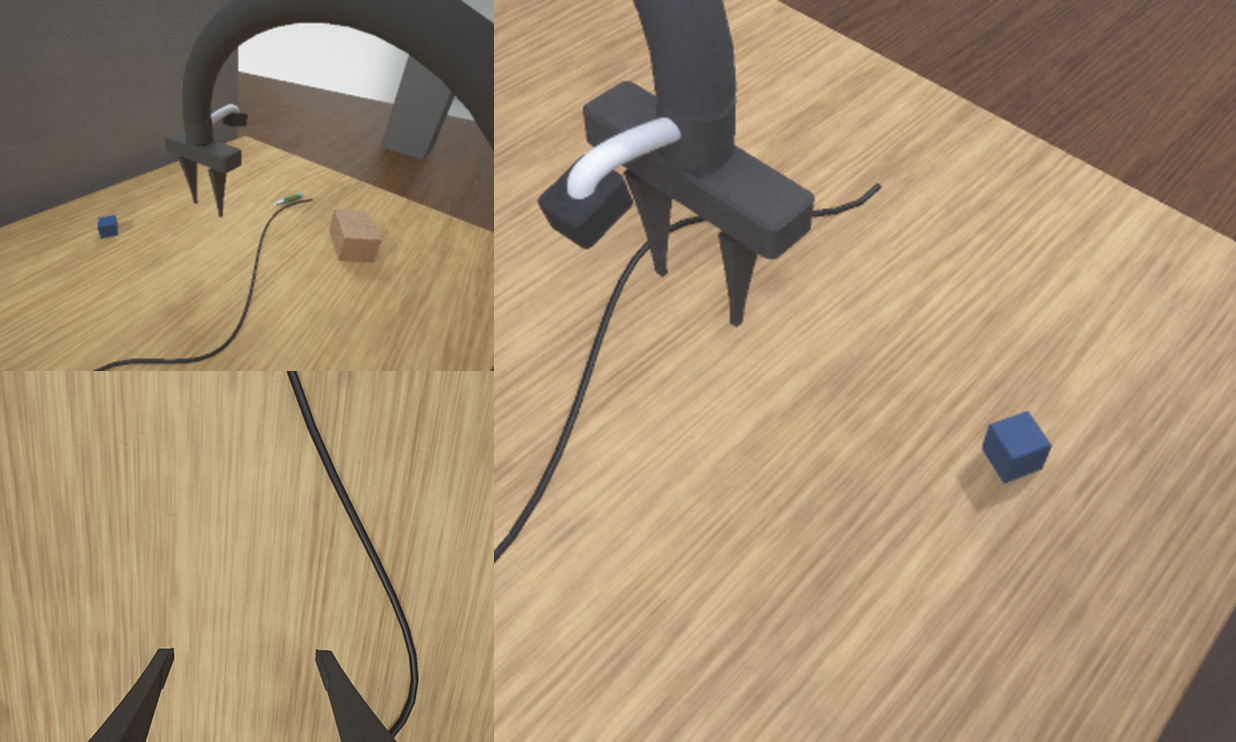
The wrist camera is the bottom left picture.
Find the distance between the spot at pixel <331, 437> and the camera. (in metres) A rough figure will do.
Roughly 0.24 metres.
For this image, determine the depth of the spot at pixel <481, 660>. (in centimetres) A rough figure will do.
Roughly 30 centimetres.
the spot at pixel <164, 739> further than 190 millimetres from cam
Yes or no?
Yes.
